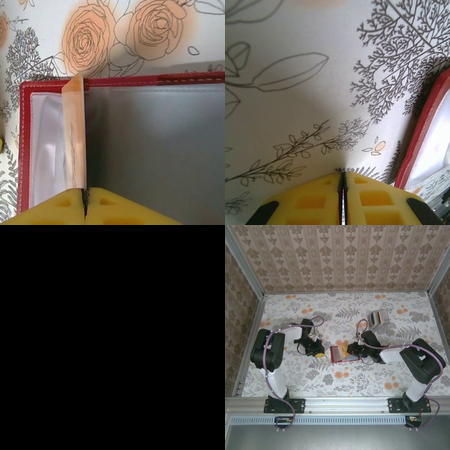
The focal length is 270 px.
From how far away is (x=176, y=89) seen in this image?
99 millimetres

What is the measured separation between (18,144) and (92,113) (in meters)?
0.085

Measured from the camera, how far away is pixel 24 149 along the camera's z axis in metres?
0.166

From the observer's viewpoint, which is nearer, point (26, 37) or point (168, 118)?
point (168, 118)

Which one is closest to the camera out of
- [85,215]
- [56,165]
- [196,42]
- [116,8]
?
[85,215]

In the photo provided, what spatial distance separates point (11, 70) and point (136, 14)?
11.6 centimetres

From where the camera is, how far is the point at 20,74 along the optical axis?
18.3 cm

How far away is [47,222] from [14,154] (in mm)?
133

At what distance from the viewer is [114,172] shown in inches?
4.76

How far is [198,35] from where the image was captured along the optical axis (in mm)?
98

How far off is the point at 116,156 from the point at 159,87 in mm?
37

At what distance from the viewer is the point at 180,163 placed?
0.100 meters

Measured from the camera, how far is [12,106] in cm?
19.2

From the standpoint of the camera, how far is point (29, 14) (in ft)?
0.568

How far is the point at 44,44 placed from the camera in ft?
0.532

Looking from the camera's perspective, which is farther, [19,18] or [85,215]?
[19,18]

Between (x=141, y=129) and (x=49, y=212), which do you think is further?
(x=141, y=129)

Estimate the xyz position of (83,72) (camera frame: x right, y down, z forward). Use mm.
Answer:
(-16, -21, 139)

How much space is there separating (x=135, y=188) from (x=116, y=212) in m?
0.041

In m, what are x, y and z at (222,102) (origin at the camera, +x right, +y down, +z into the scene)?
(0.035, -0.003, 0.090)

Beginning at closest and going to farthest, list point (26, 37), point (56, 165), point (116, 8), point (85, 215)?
point (85, 215) → point (116, 8) → point (56, 165) → point (26, 37)

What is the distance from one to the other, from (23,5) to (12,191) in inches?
5.37

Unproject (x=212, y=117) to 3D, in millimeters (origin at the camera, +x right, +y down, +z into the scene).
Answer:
(33, 2, 92)
